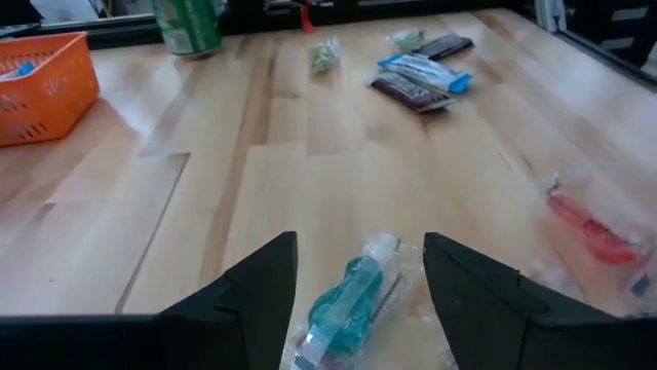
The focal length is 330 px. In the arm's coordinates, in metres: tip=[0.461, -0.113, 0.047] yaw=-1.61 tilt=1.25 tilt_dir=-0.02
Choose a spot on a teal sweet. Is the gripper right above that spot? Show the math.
Teal sweet: pixel (363, 272)
Going straight down, the gripper lands at: (362, 315)
Offset right in the image ≈ 0.001 m
Offset up in the image ≈ 0.018 m
Image right, in the arm's axes = (cos(yaw), sin(yaw)) = (cos(-1.61), sin(-1.61)) = (-0.039, -0.999)
Image up, in the arm's axes = (-sin(yaw), cos(yaw)) = (0.999, -0.039)
Move = offset right × image right + offset up × image up = 0.001 × (-0.039, -0.999) + 0.018 × (0.999, -0.039) = (0.018, -0.002) m
Goal = tip + move = (0.461, -0.113) + (0.018, -0.002) = (0.479, -0.115) m
Distance to move = √(0.018² + (-0.002)²) = 0.018 m
Lined up (within 0.02 m)? 0.018 < 0.02, so yes
